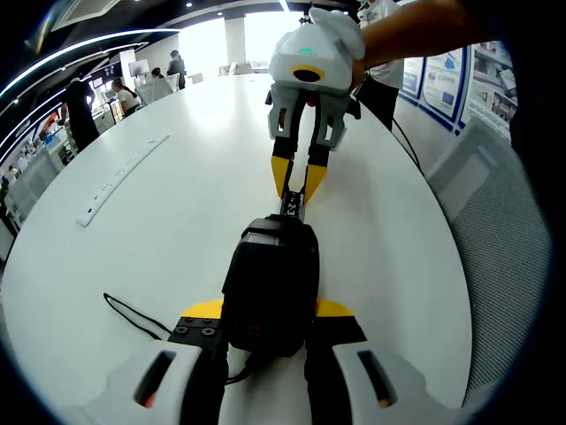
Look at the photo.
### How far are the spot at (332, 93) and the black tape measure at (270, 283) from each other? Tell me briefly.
Estimated: 18.4 centimetres.

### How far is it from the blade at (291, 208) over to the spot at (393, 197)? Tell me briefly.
Roughly 16.1 centimetres in a straight line.

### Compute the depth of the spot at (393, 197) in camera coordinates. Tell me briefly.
I'd estimate 23.2 centimetres.

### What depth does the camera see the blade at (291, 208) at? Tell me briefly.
About 20.0 centimetres from the camera.

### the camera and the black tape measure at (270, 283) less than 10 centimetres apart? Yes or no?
yes

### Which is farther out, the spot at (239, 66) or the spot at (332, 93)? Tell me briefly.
The spot at (239, 66) lies farther out.

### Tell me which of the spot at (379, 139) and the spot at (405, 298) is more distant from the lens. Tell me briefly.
That would be the spot at (379, 139).

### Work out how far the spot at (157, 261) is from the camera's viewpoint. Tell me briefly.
About 16.3 centimetres.

